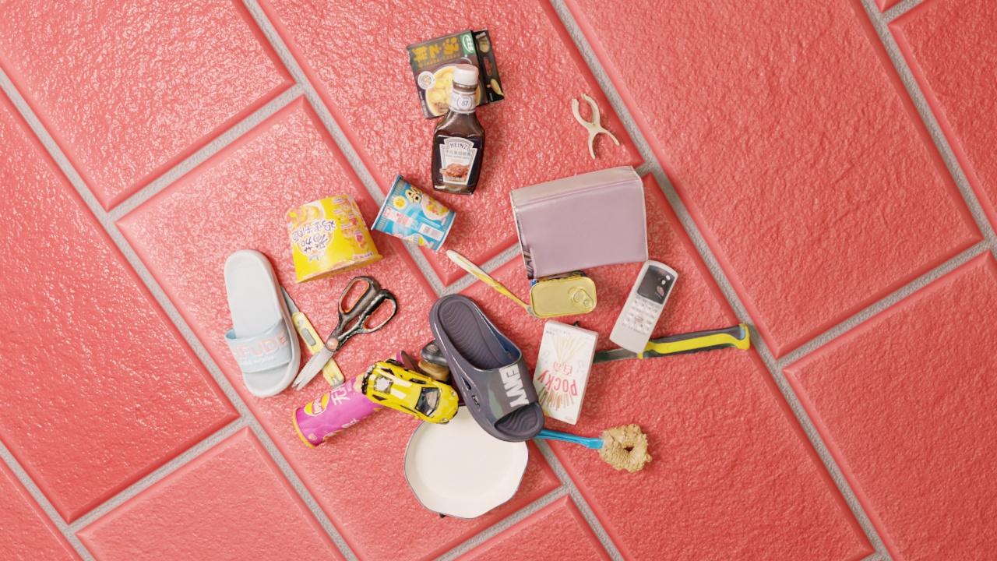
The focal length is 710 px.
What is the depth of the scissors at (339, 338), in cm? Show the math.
Opposite edges: (379, 284), (293, 387)
Real size parallel to the image plane: about 22.3 cm
Size in the image = sqrt((379 - 293)^2 + (387 - 284)^2) = 134 px
Distance = focal length * real size / size in the image = 710 * 22.3 / 134 = 118.2 cm
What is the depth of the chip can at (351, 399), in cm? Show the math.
Opposite edges: (296, 433), (416, 365)
Real size parallel to the image plane: about 22.7 cm
Size in the image = sqrt((416 - 296)^2 + (433 - 365)^2) = 138 px
Distance = focal length * real size / size in the image = 710 * 22.7 / 138 = 116.8 cm
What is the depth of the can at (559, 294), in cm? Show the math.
Opposite edges: (530, 298), (596, 290)
Real size parallel to the image plane: about 10.5 cm
Size in the image = sqrt((596 - 530)^2 + (298 - 290)^2) = 66 px
Distance = focal length * real size / size in the image = 710 * 10.5 / 66 = 113.0 cm
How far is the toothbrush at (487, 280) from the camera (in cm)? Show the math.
Opposite edges: (446, 251), (532, 311)
Real size parallel to the image plane: about 17.1 cm
Size in the image = sqrt((532 - 446)^2 + (311 - 251)^2) = 105 px
Distance = focal length * real size / size in the image = 710 * 17.1 / 105 = 115.6 cm
